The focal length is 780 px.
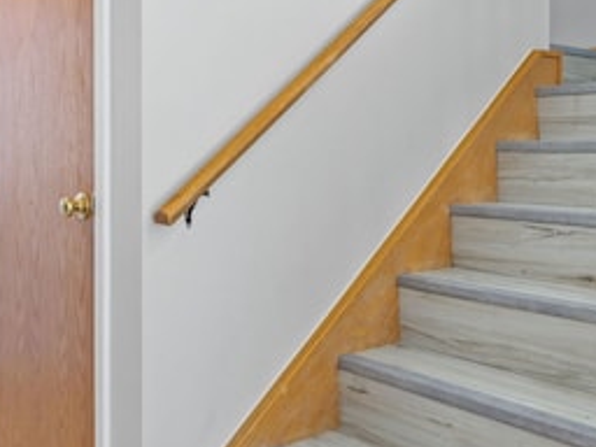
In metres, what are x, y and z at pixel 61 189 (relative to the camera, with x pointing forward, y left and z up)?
(2.08, 0.65, 0.09)

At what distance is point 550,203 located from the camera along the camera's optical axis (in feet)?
8.16

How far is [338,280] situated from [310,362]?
0.24 m

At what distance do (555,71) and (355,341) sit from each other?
4.26 ft

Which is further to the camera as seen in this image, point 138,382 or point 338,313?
point 338,313

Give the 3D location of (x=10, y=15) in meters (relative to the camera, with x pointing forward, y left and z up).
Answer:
(2.33, 0.91, 0.66)

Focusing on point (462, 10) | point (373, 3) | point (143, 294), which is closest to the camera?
point (143, 294)

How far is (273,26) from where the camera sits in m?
1.90

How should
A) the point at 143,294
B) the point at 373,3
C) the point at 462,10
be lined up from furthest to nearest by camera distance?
1. the point at 462,10
2. the point at 373,3
3. the point at 143,294

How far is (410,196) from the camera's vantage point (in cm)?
234

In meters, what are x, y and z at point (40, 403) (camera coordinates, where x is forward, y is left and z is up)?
(2.24, 0.75, -0.52)

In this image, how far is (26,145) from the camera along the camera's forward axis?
7.41 feet

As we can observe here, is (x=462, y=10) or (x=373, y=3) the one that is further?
(x=462, y=10)

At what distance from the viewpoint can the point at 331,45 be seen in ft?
6.49

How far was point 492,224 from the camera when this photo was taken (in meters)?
2.34

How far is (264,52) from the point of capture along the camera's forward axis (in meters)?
1.88

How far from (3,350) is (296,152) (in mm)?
1217

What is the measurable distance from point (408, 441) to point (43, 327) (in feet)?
3.44

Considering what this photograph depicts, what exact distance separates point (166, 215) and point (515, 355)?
3.09ft

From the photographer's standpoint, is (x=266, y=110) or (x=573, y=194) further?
(x=573, y=194)

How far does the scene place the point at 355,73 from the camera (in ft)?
6.96

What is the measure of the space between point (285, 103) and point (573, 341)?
86 cm

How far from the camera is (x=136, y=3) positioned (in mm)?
1669
